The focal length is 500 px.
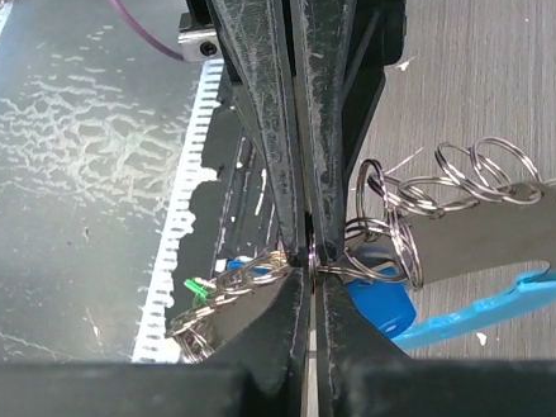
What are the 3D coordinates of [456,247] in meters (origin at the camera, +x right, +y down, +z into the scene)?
(0.055, 0.012, 0.148)

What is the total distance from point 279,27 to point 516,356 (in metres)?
0.365

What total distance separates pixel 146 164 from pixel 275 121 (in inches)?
18.59

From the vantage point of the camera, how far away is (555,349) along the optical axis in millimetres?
375

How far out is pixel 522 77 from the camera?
0.460m

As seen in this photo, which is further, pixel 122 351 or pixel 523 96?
pixel 122 351

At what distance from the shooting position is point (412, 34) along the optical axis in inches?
20.33

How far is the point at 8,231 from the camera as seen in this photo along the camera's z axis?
60.2 centimetres

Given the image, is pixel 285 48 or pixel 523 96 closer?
pixel 285 48

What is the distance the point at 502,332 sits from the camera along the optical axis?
392 mm

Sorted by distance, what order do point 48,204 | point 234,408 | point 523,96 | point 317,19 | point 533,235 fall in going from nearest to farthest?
point 234,408 → point 317,19 → point 533,235 → point 523,96 → point 48,204

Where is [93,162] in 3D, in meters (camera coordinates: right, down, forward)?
(-0.213, -0.052, 0.596)

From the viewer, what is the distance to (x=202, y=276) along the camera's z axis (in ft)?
1.640

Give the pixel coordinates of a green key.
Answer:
[195,288]

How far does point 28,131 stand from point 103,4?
0.636ft

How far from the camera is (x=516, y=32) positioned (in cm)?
47.8

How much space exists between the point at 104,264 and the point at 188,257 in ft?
0.322

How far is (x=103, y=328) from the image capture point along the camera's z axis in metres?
0.517
